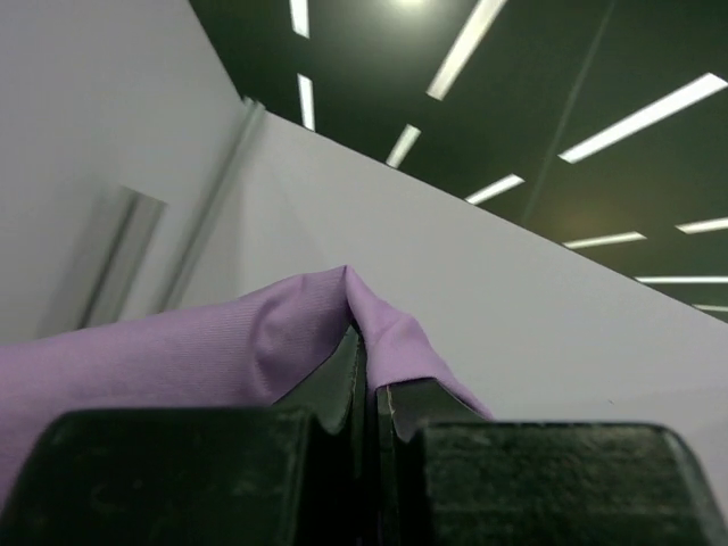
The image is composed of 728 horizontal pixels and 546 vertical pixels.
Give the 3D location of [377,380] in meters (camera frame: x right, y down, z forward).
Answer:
(0.002, 0.022, 0.093)

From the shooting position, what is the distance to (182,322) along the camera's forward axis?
0.14 metres

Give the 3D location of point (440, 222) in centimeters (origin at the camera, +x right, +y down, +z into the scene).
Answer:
(14.2, -10.2, 88.7)

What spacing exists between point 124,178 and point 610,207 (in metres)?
2.59

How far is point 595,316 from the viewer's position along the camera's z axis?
89.1 cm

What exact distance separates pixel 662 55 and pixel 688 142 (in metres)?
0.48

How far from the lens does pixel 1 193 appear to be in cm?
42.2

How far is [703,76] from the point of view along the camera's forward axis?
5.364 feet

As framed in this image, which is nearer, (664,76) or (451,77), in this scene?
(664,76)

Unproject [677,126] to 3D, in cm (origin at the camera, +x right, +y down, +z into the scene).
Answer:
(130.6, -62.4, 186.5)

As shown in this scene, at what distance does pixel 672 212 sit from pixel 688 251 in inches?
16.40

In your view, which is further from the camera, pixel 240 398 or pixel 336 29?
pixel 336 29

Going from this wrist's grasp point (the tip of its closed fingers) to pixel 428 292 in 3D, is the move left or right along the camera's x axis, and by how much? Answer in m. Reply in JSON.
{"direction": "right", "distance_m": 0.114}

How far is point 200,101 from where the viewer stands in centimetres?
71.1

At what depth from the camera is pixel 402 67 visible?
7.228 ft

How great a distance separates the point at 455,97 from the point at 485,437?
2429 mm

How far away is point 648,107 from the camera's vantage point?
182.8 cm

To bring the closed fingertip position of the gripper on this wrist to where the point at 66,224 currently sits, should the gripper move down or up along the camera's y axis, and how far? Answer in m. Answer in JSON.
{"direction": "up", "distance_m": 0.076}

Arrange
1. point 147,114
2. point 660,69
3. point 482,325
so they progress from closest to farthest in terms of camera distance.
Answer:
1. point 147,114
2. point 482,325
3. point 660,69

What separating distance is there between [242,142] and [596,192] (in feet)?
7.20

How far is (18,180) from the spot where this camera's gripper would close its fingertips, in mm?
463

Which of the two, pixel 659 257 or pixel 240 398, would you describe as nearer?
pixel 240 398

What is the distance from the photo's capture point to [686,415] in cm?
87.8

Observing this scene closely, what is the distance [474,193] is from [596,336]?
7.250 ft

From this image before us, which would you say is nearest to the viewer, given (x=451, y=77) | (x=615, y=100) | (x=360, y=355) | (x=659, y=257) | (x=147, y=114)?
(x=360, y=355)

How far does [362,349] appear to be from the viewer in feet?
0.38

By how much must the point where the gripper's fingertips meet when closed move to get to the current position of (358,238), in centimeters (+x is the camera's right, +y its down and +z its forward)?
(-2.2, -8.9, 72.6)
